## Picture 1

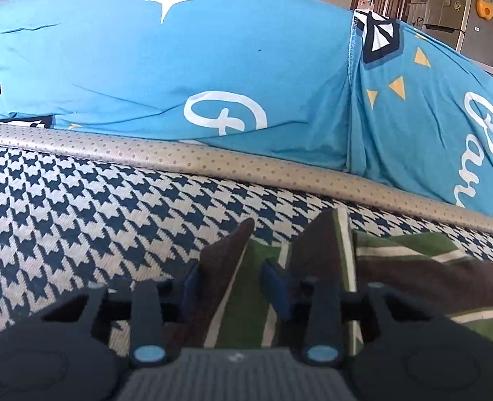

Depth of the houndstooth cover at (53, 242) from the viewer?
0.162 m

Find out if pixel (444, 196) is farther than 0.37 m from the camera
No

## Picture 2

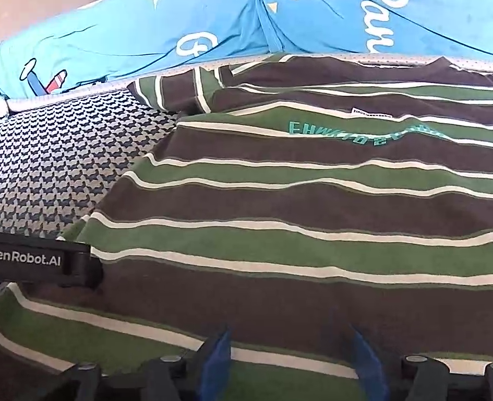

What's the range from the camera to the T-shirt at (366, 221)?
0.223 m

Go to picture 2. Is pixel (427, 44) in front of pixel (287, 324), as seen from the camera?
No

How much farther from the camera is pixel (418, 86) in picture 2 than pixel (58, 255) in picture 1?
0.223 m

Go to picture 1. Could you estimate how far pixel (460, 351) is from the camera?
0.051 m

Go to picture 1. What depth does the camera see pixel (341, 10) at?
0.235 m

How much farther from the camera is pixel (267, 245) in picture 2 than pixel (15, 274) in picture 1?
0.083 m

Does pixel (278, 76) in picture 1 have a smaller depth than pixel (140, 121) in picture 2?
Yes

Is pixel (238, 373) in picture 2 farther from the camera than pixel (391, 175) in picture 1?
No

